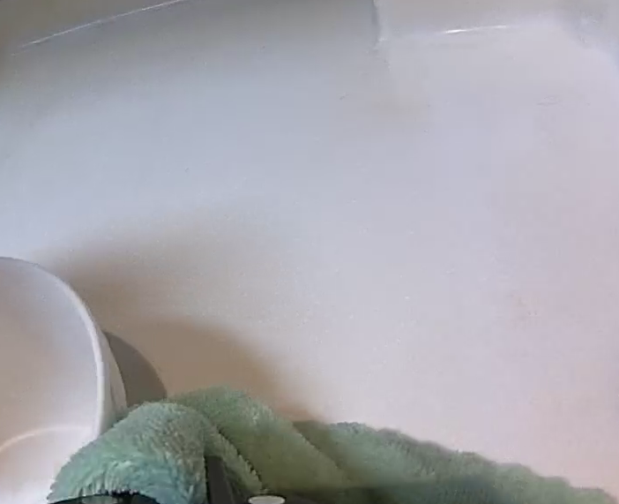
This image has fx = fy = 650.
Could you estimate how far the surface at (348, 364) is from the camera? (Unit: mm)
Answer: That's 247 mm.
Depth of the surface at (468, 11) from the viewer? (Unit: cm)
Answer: 40.0 cm from the camera.
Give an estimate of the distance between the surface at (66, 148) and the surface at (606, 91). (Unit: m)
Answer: Estimated: 0.336 m.
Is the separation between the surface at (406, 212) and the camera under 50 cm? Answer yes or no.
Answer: yes
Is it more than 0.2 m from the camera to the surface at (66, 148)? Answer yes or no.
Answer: yes
